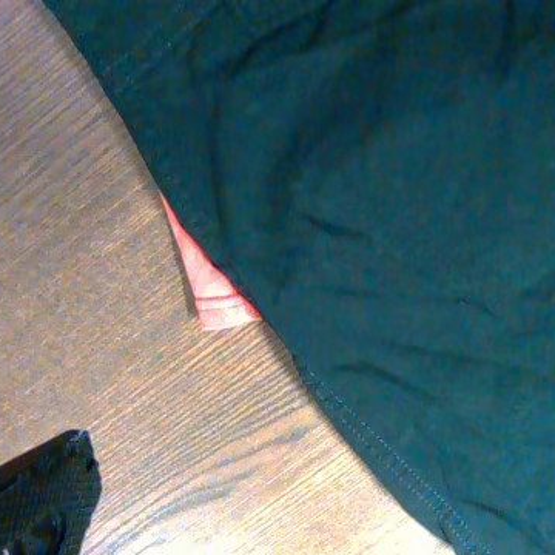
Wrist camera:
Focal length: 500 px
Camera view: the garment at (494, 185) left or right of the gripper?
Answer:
right
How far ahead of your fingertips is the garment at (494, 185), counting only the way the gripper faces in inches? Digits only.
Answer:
6.2
